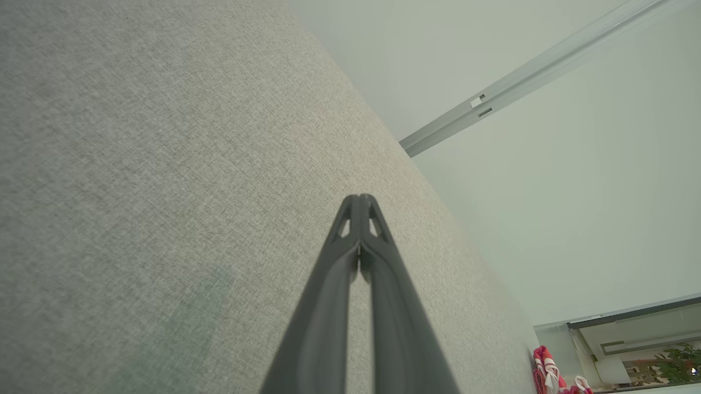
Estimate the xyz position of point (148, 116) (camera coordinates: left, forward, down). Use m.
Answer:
(0.112, 0.140, -0.037)

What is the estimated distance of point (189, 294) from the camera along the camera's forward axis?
0.12 metres

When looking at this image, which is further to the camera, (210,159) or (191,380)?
(210,159)

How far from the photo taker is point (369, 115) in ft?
1.25

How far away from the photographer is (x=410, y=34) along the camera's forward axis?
0.60 m

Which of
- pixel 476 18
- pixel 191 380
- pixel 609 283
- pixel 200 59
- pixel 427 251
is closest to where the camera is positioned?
pixel 191 380

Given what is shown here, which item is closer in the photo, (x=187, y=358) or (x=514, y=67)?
(x=187, y=358)

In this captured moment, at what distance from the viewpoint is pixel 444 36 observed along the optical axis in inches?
23.06

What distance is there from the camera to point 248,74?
0.21 metres

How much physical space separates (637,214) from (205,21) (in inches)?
42.43

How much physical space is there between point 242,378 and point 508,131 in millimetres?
759

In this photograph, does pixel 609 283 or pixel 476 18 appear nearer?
pixel 476 18

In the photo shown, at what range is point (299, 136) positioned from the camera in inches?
8.95

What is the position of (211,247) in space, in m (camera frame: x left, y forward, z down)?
(0.075, 0.138, 0.033)

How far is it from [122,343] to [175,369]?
2.4 centimetres

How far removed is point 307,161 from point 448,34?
53.5 centimetres

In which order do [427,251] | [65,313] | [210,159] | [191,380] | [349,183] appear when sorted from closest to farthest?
[65,313], [191,380], [210,159], [349,183], [427,251]

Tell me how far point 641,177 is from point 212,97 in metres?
0.97

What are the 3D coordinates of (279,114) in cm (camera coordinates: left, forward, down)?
(6.2, 21.9, -5.8)

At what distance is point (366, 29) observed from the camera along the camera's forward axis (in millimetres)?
614

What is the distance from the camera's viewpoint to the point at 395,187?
325mm

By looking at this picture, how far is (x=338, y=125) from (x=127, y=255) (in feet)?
0.71

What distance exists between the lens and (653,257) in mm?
785
